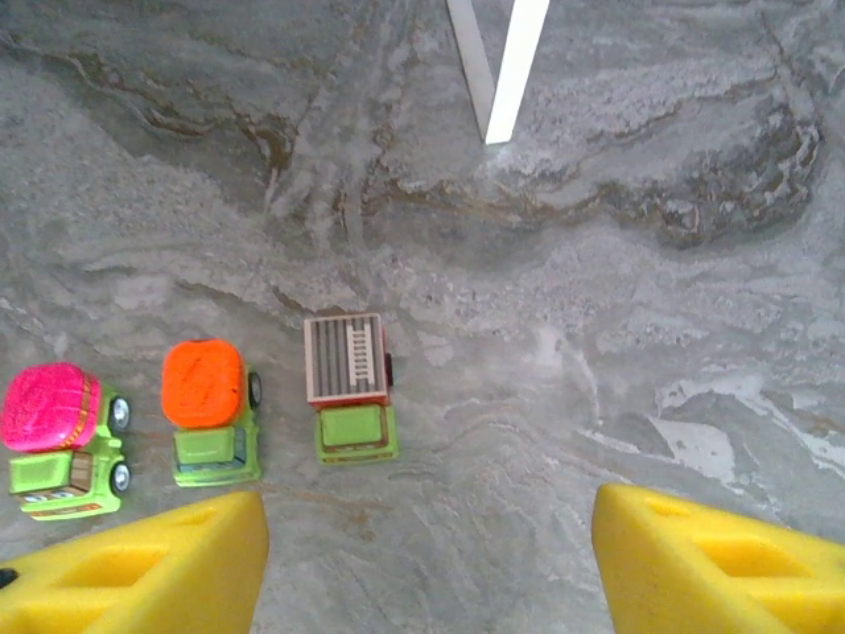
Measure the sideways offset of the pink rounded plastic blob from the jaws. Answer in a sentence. That's 0.124 metres to the left.
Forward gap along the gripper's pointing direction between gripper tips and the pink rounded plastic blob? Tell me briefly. Around 0.067 metres to go.
